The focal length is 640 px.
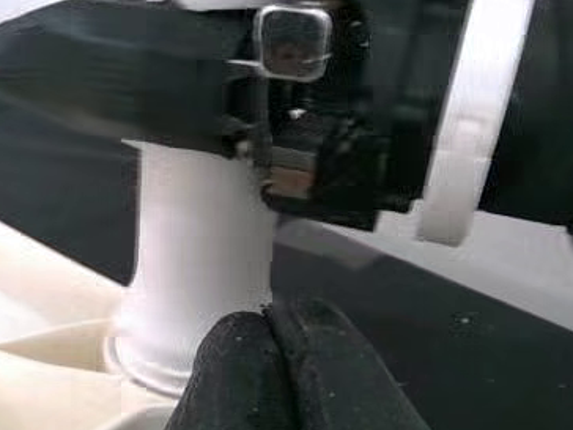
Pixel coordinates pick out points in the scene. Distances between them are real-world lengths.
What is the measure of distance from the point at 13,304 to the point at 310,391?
0.701 ft

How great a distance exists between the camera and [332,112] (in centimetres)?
11.6

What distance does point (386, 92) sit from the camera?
0.111 meters

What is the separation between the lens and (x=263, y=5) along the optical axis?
116 mm

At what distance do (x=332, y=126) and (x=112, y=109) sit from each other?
40mm

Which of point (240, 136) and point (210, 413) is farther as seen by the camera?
point (240, 136)

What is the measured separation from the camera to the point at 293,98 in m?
0.117

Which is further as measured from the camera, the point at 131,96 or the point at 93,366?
the point at 93,366

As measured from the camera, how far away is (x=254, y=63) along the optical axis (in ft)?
0.371

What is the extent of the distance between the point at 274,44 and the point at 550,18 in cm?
4.5

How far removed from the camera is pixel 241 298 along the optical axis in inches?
6.47

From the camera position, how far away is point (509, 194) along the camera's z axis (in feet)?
0.390

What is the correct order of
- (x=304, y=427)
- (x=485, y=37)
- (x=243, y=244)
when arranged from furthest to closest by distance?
(x=243, y=244) > (x=485, y=37) > (x=304, y=427)

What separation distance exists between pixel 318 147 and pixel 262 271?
58mm

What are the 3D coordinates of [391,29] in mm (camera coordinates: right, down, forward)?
(17, -30, 110)

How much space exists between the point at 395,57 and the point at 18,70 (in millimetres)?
70

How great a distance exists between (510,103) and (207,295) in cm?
8.4

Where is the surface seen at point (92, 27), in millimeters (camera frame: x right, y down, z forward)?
(-35, -33, 115)

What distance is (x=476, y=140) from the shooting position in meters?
0.110

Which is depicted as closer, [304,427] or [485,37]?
[304,427]

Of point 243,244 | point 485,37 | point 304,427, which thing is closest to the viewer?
point 304,427

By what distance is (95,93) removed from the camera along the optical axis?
0.118m

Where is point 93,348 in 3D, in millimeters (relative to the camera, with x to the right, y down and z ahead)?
(-62, 43, 200)
